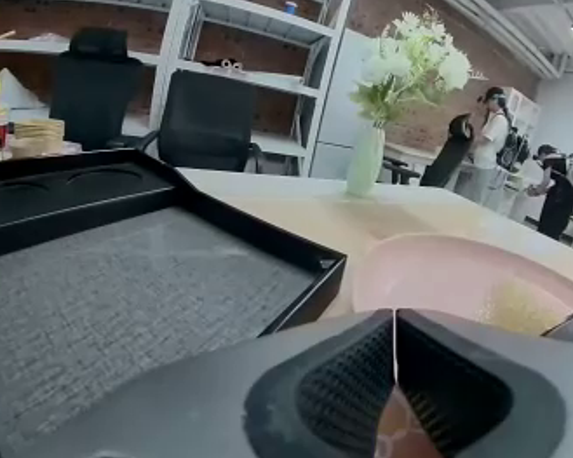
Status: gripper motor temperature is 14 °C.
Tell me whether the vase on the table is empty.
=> No, the vase is not empty; it has flowers in it.
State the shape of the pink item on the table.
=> The pink item has a rounded, curved shape.
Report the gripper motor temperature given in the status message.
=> The gripper motor temperature is 14 °C.
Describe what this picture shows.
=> A gripper's camera looks over a light-coloured table with a black-edged grey tray, a pink dish and a vase of pale flowers, with office chairs, shelves and people in the background.
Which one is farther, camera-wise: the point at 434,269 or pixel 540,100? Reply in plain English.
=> Of the point at 434,269 and pixel 540,100, the more remote from the camera is pixel 540,100.
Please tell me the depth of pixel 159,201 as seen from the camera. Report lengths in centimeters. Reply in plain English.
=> In this image, the depth of pixel 159,201 is roughly 27.5 centimetres.
